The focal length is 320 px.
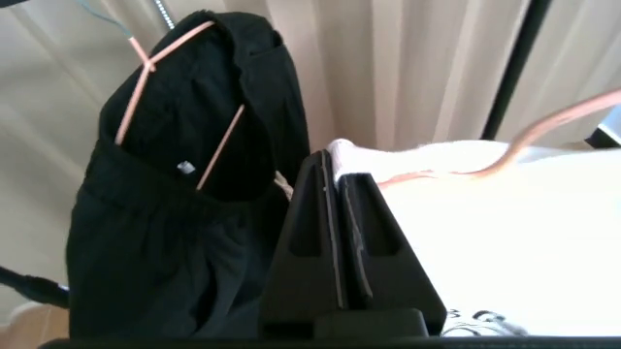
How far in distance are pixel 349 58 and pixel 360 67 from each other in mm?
40

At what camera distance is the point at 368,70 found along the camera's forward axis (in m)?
0.791

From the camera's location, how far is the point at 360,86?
2.720 ft

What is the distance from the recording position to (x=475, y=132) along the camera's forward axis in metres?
1.058

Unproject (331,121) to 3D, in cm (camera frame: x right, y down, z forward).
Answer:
(6.7, -15.7, 91.0)

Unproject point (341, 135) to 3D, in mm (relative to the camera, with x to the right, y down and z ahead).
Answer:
(101, -124, 958)

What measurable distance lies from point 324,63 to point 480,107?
534 mm

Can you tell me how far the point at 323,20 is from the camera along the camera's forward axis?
0.674 metres

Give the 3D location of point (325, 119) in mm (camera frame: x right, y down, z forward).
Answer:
(50, -161, 900)

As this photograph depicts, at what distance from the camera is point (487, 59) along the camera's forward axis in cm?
82.1

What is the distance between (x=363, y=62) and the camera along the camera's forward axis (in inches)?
30.38

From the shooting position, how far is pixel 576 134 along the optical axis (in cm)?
120.4

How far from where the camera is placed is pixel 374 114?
3.000 ft

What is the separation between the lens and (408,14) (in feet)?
2.236
